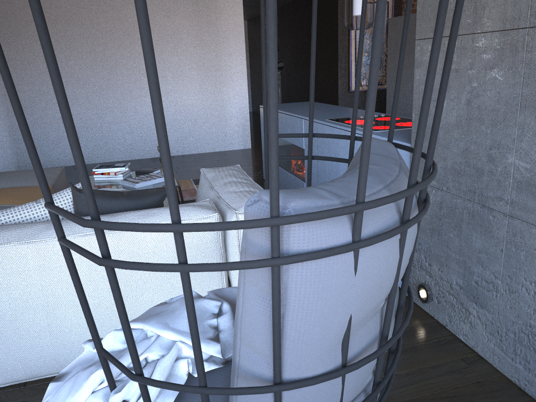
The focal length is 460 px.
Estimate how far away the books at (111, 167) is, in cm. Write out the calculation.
Endpoints: (92, 169), (128, 166)
Physical size ≈ 30.8 cm
Size in pixels = √((128 − 92)² + (169 − 166)²) = 36 px
Distance from the camera = focal length × physical size ÷ size in pixels = 460 × 30.8 ÷ 36 = 393.6 cm
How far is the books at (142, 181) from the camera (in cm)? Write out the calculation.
Endpoints: (122, 186), (163, 176)
Physical size ≈ 33.9 cm
Size in pixels = √((163 − 122)² + (186 − 176)²) = 42 px
Distance from the camera = focal length × physical size ÷ size in pixels = 460 × 33.9 ÷ 42 = 371.3 cm
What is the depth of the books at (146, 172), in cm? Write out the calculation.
Endpoints: (135, 171), (161, 169)
Physical size ≈ 22.6 cm
Size in pixels = √((161 − 135)² + (171 − 169)²) = 26 px
Distance from the camera = focal length × physical size ÷ size in pixels = 460 × 22.6 ÷ 26 = 399.8 cm
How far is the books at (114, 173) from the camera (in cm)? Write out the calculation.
Endpoints: (92, 175), (131, 172)
Physical size ≈ 33.2 cm
Size in pixels = √((131 − 92)² + (175 − 172)²) = 39 px
Distance from the camera = focal length × physical size ÷ size in pixels = 460 × 33.2 ÷ 39 = 391.6 cm
